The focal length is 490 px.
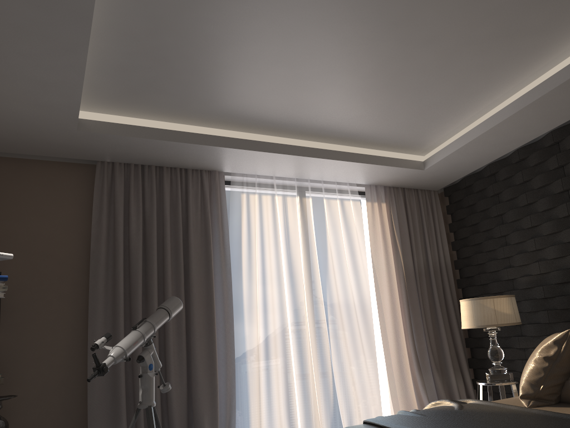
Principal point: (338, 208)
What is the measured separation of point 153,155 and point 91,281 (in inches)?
40.6

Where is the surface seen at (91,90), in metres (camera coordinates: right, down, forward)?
(-1.56, -0.75, 3.09)

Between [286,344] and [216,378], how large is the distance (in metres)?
0.69

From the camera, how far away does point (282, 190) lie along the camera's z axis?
15.0 feet

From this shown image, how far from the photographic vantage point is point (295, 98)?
3430 millimetres

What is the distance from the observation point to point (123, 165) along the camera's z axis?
3.85 metres

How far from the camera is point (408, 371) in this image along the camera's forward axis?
4.61m

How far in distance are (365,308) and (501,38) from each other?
2.73m

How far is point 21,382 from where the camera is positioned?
3.26m

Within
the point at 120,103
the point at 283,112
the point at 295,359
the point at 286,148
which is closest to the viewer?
the point at 120,103

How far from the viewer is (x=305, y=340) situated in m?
4.24

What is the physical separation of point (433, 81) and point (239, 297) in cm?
231

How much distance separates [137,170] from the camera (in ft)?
12.8

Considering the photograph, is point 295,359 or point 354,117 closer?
point 354,117

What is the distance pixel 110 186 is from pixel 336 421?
105 inches

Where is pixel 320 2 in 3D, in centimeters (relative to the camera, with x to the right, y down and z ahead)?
(-9, -103, 245)

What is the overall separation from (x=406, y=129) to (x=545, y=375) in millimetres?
2268

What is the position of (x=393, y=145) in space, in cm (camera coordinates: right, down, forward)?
(50, -59, 449)

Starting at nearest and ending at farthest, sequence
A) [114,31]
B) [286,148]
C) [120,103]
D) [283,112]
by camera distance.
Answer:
[114,31] → [120,103] → [283,112] → [286,148]

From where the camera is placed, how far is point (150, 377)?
9.75 feet

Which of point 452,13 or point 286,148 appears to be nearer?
point 452,13

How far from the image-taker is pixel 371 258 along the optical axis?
4832mm

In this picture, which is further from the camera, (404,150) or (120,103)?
(404,150)
